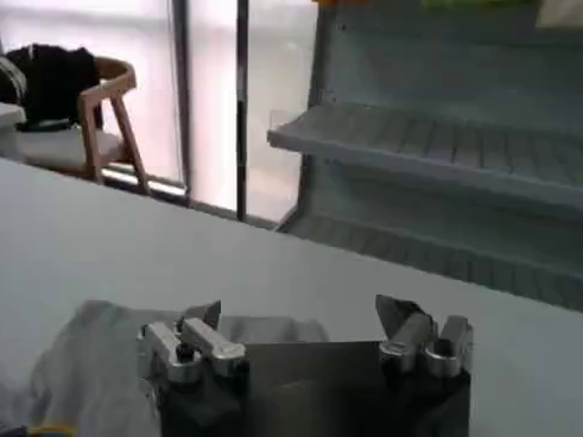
What is the depth separation between the grey shirt near column 96, row 349 and the spot at column 454, row 235, the farther of the two?
1. 3.067 m
2. 1.418 m
3. 0.964 m
4. 2.085 m
3.
Ranking the spot at column 182, row 276 and the spot at column 147, row 56 by distance from the camera, which comes out farther?
1. the spot at column 147, row 56
2. the spot at column 182, row 276
1.
What depth does the camera see the spot at column 43, row 40 at?
1. 0.523 m
2. 1.942 m
3. 1.008 m
2.
Can you see whether the spot at column 65, row 359 or the spot at column 45, row 220 is farther from the camera?
1. the spot at column 45, row 220
2. the spot at column 65, row 359
1.
The spot at column 551, row 52 — depth?
1. 7.620 m
2. 1.924 m
3. 3.829 m
4. 0.967 m
4.
